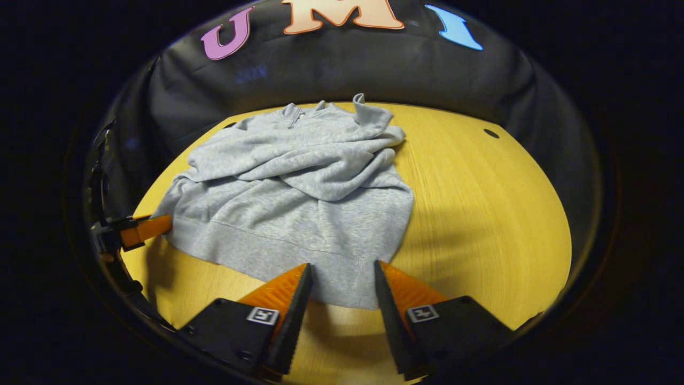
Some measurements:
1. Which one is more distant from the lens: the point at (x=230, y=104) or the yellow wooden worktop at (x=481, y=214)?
It's the point at (x=230, y=104).
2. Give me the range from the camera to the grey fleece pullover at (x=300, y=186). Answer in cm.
It's roughly 19.4 centimeters from the lens.
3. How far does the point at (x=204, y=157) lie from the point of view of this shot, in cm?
Estimated at 21.8 centimeters.
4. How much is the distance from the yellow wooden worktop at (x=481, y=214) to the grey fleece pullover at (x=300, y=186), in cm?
Straight line: 23.8 centimeters.
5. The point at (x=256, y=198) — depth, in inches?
About 7.6 inches from the camera.
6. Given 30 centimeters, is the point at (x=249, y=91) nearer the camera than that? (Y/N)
N
